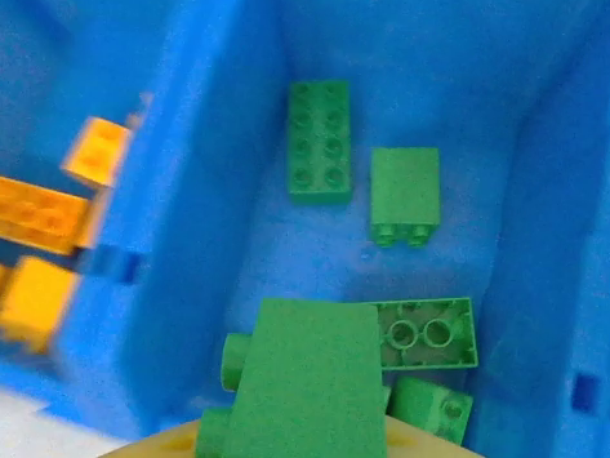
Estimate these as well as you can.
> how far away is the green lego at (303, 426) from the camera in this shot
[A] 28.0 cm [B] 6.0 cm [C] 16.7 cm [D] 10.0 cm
[B]
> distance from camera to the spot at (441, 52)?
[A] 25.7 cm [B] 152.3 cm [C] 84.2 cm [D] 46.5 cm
[A]
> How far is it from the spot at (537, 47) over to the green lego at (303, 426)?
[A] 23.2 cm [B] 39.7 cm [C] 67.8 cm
[A]
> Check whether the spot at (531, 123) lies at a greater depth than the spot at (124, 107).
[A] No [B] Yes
[A]
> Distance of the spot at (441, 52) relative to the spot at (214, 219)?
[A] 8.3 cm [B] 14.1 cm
[B]
